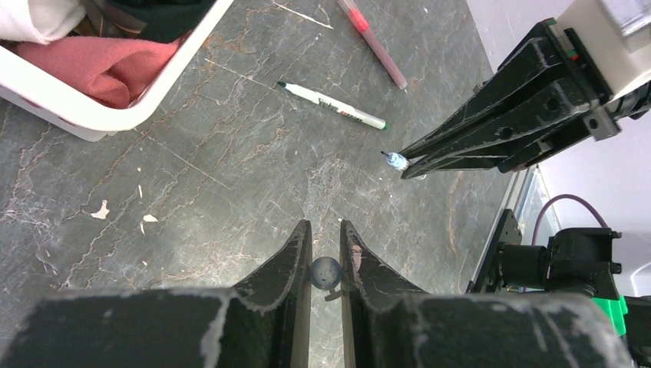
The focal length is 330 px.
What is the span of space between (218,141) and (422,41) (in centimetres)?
32.7

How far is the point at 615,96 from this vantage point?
18.3 centimetres

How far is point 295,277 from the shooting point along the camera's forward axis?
8.4cm

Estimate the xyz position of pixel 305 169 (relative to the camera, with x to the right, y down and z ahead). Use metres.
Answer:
(-0.021, -0.014, 0.284)

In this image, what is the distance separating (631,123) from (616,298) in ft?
1.15

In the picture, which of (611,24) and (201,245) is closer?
(611,24)

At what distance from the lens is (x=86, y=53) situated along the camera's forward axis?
11.8cm

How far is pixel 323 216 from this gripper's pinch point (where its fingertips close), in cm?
14.2

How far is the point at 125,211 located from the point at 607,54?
283 mm

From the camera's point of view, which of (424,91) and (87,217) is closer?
(87,217)

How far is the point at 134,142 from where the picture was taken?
7.82 inches

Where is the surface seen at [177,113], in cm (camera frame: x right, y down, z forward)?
(-10.0, -4.7, 21.7)

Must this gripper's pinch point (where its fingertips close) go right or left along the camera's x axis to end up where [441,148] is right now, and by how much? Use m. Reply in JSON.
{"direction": "right", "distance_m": 0.084}

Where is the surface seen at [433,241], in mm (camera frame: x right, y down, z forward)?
(125, 69, 405)

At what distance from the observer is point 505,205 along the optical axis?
0.57 metres

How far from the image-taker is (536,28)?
0.644 feet

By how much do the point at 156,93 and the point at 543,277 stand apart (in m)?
0.50

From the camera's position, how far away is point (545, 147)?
0.23 m

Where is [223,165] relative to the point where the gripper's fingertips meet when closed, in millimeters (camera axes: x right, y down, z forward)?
(-74, -32, 85)

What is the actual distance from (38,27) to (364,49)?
290 millimetres

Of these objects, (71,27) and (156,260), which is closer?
(71,27)

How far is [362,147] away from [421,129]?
11.6 centimetres

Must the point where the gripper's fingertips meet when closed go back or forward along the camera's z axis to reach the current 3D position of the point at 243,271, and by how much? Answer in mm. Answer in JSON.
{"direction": "forward", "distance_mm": 88}

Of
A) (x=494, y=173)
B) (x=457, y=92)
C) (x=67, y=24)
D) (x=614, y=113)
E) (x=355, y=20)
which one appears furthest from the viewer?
(x=494, y=173)

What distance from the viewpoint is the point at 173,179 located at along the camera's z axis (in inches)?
8.32

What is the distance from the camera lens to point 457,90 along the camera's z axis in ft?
1.60

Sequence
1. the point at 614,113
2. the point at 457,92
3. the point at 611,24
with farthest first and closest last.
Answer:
the point at 457,92, the point at 614,113, the point at 611,24
